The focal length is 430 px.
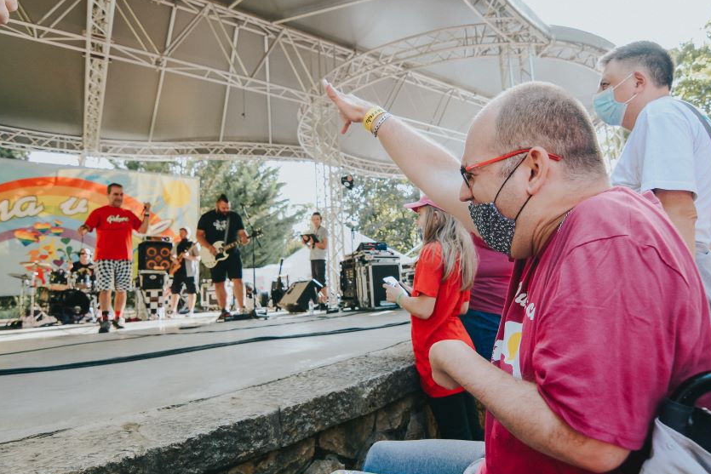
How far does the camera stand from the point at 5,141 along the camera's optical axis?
38.2ft

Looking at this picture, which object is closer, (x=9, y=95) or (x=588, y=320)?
(x=588, y=320)

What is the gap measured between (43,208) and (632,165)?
38.8ft

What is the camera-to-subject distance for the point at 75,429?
139 cm

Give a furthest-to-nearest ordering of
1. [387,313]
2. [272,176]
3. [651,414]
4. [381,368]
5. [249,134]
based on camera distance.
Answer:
[272,176]
[249,134]
[387,313]
[381,368]
[651,414]

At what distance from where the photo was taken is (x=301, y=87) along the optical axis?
11703mm

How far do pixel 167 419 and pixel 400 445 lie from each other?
750 mm

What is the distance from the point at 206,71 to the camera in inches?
433

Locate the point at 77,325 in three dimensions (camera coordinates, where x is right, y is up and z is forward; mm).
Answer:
(-5091, -1639, 8292)

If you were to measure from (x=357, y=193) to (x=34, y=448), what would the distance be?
3517 centimetres

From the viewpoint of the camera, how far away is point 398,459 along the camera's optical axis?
1.27 meters

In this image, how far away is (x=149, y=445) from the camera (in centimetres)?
121

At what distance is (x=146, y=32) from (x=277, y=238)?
17764mm

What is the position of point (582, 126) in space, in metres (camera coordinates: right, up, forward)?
(0.50, 0.24, 0.93)

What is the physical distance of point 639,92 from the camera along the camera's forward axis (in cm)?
200

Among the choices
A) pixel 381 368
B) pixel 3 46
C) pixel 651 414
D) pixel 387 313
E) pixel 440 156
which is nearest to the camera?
pixel 651 414

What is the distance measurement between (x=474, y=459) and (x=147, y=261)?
36.3 feet

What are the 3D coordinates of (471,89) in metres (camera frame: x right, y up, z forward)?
(3.50, 4.41, 12.90)

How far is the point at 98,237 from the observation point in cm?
615

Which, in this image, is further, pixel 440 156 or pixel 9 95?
pixel 9 95

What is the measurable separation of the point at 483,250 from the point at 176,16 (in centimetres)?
966

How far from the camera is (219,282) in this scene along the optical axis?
7039 millimetres

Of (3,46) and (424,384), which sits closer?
(424,384)
